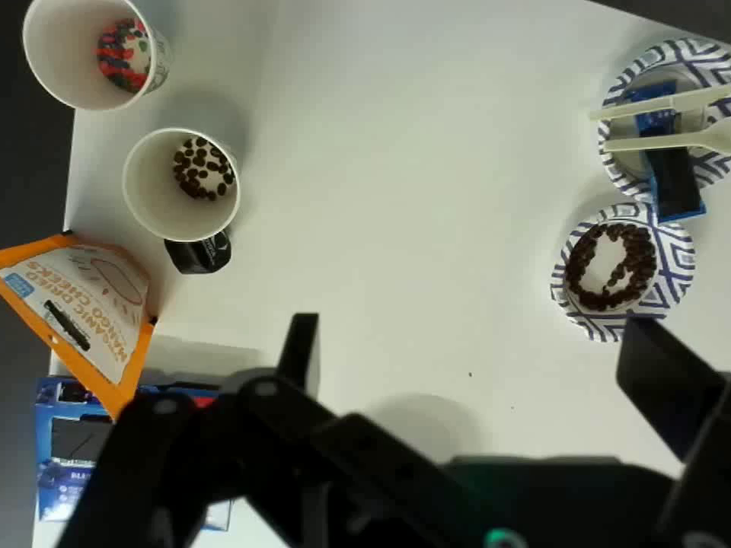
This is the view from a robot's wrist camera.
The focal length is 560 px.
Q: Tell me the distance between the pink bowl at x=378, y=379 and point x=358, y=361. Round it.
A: I don't see a pink bowl.
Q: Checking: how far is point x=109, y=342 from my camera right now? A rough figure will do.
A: The depth is 431 mm.
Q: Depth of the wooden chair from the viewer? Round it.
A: There isn't a wooden chair in this view.
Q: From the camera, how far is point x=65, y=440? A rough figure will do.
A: It's 558 mm away.
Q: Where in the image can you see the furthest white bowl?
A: x=675, y=263
